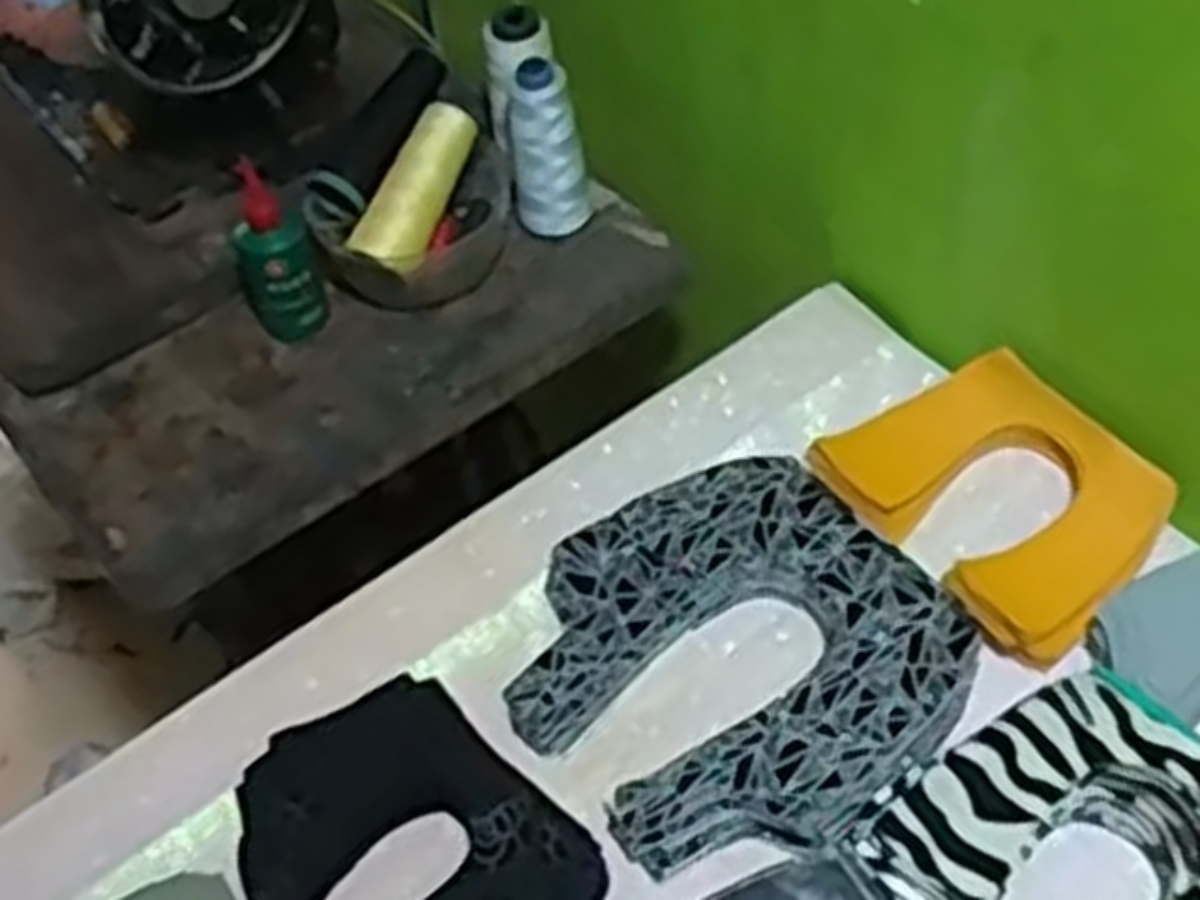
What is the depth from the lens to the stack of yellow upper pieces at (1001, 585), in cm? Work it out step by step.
Opposite edges: (819, 438), (1058, 663)
Physical span parallel to the image plane ≈ 16.3 cm
Apparent span = √((1058 − 819)² + (663 − 438)²) = 328 px
Focal length ≈ 1500 px
Depth = focal length × physical span / apparent span = 1500 × 16.3 / 328 = 74.5 cm
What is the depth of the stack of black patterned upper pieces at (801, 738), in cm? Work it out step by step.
Opposite edges: (612, 836), (911, 558)
Physical span parallel to the image plane ≈ 19.3 cm
Apparent span = √((911 − 612)² + (836 − 558)²) = 408 px
Depth = focal length × physical span / apparent span = 1500 × 19.3 / 408 = 71.0 cm
